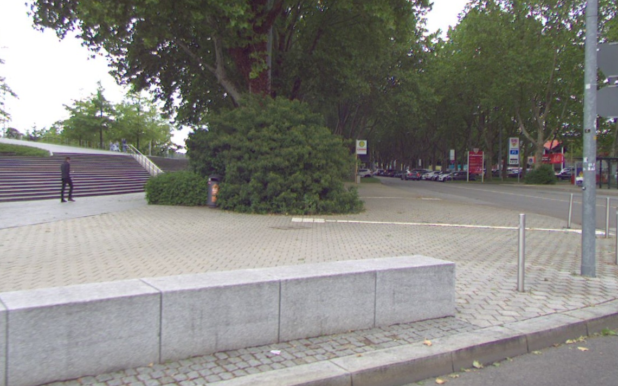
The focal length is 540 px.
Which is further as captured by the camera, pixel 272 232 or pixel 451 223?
pixel 451 223

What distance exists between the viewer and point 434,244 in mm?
10449

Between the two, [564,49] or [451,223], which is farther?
[564,49]

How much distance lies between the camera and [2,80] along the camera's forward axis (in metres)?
35.8

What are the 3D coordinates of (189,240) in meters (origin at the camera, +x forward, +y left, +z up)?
(9.77, 2.22, -0.85)

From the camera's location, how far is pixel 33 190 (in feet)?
77.8

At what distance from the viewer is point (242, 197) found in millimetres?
16150

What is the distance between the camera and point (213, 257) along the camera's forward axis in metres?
8.02

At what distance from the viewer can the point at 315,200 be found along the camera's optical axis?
16413 millimetres

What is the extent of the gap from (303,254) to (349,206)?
8614 millimetres

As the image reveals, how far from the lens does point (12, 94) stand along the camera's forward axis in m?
34.9

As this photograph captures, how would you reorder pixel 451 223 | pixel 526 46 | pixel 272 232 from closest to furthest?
1. pixel 272 232
2. pixel 451 223
3. pixel 526 46

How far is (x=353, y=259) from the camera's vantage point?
828cm

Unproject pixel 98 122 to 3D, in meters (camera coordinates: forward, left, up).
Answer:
(65.74, 26.72, 8.64)

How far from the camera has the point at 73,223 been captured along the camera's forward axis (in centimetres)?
1165

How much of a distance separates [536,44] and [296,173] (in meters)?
51.7

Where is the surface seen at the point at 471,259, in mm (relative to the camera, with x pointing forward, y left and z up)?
(8789, -2515, -996)

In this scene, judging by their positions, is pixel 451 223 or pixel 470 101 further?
pixel 470 101

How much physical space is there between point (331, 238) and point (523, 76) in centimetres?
4425

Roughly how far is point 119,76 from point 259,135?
16033 millimetres

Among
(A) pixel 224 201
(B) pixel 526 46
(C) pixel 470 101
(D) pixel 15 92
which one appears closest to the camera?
(A) pixel 224 201

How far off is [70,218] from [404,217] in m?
9.04

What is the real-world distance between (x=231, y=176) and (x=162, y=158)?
132ft
